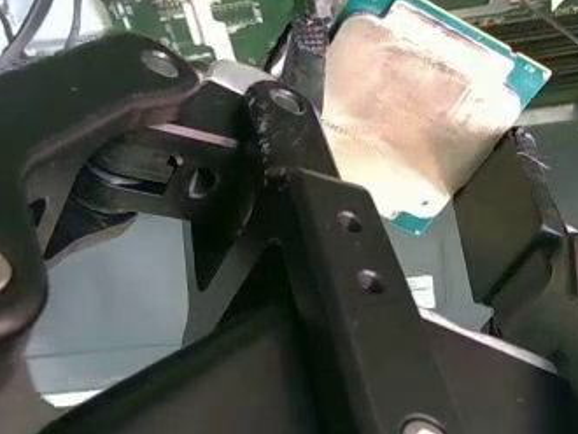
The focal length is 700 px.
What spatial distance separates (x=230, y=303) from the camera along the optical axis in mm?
97

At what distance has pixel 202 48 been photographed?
1.058 ft

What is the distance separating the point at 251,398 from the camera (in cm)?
6.9

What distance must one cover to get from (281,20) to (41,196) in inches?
9.45

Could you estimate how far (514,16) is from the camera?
29.4 centimetres

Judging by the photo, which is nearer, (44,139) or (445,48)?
(44,139)

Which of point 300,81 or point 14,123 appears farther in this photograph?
point 300,81

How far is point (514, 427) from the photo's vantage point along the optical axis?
0.079 metres

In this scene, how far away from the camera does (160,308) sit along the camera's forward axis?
281 millimetres

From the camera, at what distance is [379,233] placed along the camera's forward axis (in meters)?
0.088

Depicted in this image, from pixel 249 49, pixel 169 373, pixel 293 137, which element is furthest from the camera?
pixel 249 49

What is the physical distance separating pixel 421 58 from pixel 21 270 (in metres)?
0.091

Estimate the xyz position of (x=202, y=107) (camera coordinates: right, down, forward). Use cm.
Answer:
(-1.4, -1.7, 11.1)

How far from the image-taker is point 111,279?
0.995 ft

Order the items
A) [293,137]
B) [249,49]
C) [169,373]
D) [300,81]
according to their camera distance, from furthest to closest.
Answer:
[249,49] → [300,81] → [293,137] → [169,373]

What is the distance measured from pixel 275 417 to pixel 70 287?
25.3 cm

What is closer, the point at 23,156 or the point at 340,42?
the point at 23,156

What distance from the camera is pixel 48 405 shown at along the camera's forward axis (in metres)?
0.067

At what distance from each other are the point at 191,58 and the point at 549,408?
27.4cm

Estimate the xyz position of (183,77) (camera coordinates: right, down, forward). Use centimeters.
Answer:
(-1.6, -2.1, 10.4)

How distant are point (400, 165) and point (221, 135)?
54mm

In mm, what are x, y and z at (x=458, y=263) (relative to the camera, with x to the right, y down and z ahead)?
(65, 18, 263)
